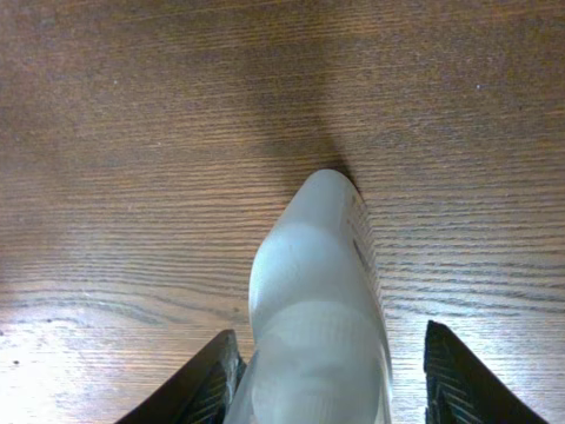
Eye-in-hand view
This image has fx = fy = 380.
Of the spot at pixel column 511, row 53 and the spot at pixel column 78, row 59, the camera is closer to the spot at pixel column 511, row 53.
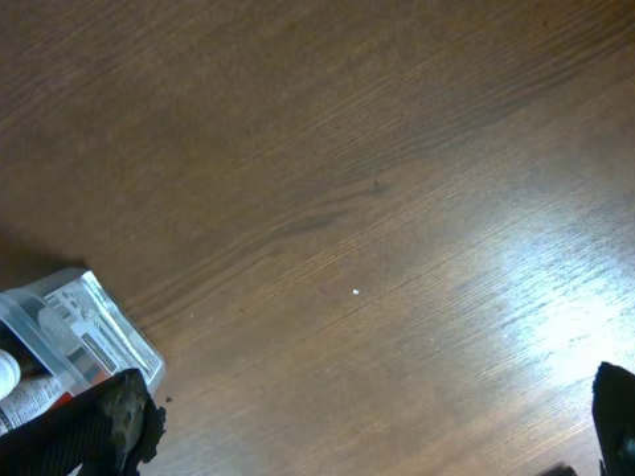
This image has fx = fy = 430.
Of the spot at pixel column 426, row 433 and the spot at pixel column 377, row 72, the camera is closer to the spot at pixel column 377, row 72.
